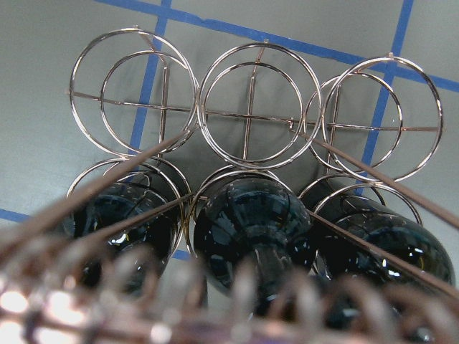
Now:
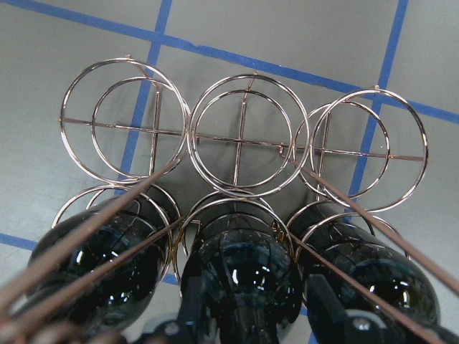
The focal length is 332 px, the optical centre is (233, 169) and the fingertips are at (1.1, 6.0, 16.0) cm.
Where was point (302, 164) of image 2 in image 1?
[314, 135]
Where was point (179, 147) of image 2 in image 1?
[189, 119]
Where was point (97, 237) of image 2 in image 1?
[109, 208]
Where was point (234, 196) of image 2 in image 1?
[245, 167]
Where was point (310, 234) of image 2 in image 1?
[321, 206]
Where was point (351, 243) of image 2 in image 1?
[363, 213]
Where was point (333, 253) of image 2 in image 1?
[346, 224]
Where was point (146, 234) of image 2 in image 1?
[158, 205]
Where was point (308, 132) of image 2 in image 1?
[320, 102]
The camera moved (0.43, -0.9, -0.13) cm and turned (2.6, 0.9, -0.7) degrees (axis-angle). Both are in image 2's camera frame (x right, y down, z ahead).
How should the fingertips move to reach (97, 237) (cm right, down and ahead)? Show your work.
In image 1: (109, 208)
Lens distortion: small
Without the rotation = (109, 208) rotated by (-2.6, -0.9, 0.7) degrees = (102, 222)
Disparity in y = 222 - 237 = -15 px
Pixels from centre = 222 - 169 = 53 px
Depth = (focal length * move down - pixels from centre * move ahead) / disparity = (332 * (-0.9) - 53 * (-0.13)) / (-15) = (-298.8 - (-6.89)) / (-15) = -291.91 / (-15) = 19.5 cm
Right of the camera = (x - centre x) * depth / focal length = (97 - 233) * 19.5 / 332 = -8.0 cm
Down from the camera = (y - centre y) * depth / focal length = (237 - 169) * 19.5 / 332 = 4.0 cm
Offset = (right, down, depth) - fingertips = (-8.0, 4.0, 19.5) - (1.1, 6.0, 16.0) = (-9.1, -2.0, 3.5) cm
Between the fingers? no
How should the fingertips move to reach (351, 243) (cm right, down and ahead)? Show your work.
In image 1: (363, 213)
Lens distortion: small
Without the rotation = (363, 213) rotated by (-2.6, -0.9, 0.7) degrees = (357, 230)
Disparity in y = 230 - 243 = -13 px
Pixels from centre = 230 - 169 = 61 px
Depth = (focal length * move down - pixels from centre * move ahead) / disparity = (332 * (-0.9) - 61 * (-0.13)) / (-13) = (-298.8 - (-7.93)) / (-13) = -290.87 / (-13) = 22.4 cm
Right of the camera = (x - centre x) * depth / focal length = (351 - 233) * 22.4 / 332 = 8.0 cm
Down from the camera = (y - centre y) * depth / focal length = (243 - 169) * 22.4 / 332 = 5.0 cm
Offset = (right, down, depth) - fingertips = (8.0, 5.0, 22.4) - (1.1, 6.0, 16.0) = (6.9, -1.0, 6.4) cm
Between the fingers? no
